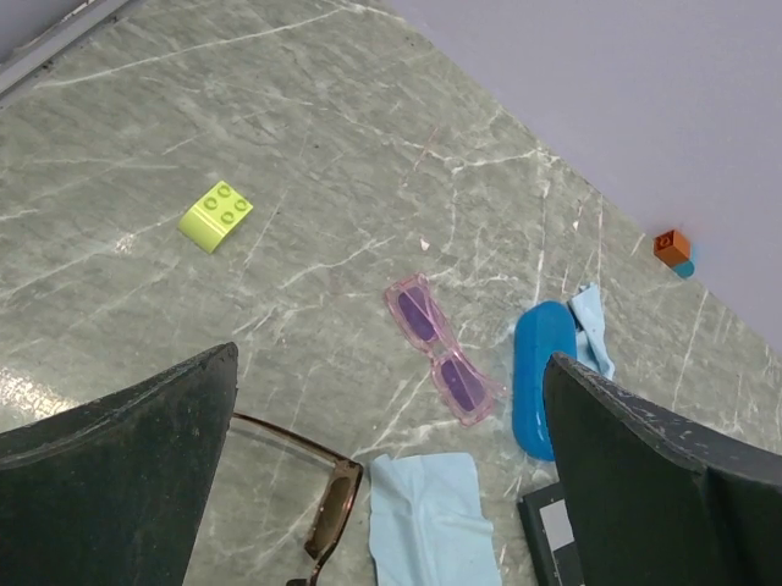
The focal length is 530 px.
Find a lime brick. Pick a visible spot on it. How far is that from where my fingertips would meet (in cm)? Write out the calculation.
Where the fingertips would meet: pixel (388, 358), depth ≈ 14.9 cm
Lime brick: pixel (218, 217), depth ≈ 39.8 cm
Ahead = object depth − fingertip depth = 39.8 − 14.9 = 24.9 cm
Right of the fingertips ≈ -13.9 cm
Down from the fingertips ≈ -7.7 cm
Straight-line distance = √(ahead² + right² + down²) = √(24.9² + (-13.9)² + (-7.7)²) = 29.5 cm
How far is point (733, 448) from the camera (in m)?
0.082
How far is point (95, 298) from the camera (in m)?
0.352
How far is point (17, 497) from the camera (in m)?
0.067
